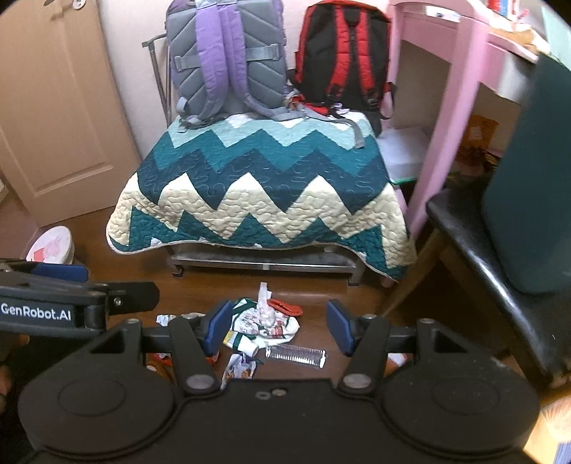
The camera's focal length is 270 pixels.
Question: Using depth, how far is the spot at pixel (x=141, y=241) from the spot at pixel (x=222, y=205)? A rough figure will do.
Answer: Close to 26 centimeters.

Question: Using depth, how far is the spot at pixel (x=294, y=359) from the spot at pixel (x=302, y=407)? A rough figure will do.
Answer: Close to 66 centimeters.

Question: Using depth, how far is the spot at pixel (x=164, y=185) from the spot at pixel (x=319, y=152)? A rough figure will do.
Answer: Close to 35 centimeters.

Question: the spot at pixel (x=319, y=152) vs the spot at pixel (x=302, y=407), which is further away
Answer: Farther: the spot at pixel (x=319, y=152)

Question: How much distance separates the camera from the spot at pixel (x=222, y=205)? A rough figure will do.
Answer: Maybe 54 centimeters.

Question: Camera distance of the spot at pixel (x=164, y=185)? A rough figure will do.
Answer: Estimated at 53 centimeters.

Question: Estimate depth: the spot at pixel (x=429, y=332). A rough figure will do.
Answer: The depth is 8 centimeters.

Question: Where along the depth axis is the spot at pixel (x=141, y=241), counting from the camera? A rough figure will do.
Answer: The camera is 62 centimeters from the spot at pixel (x=141, y=241).

